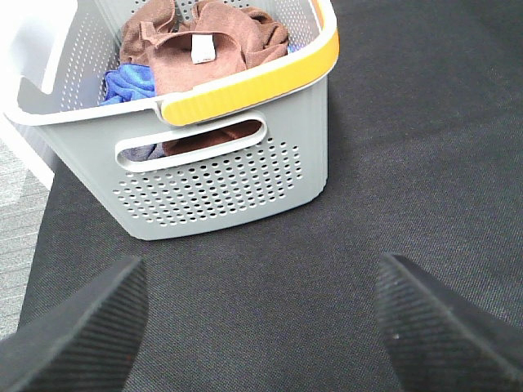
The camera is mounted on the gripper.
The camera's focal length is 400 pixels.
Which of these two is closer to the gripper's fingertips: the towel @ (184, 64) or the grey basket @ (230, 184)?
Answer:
The grey basket.
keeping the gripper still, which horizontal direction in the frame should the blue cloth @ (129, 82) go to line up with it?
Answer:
Right.
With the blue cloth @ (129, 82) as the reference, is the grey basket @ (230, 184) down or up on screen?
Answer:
Down.
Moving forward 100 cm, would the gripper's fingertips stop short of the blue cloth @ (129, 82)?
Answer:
No.
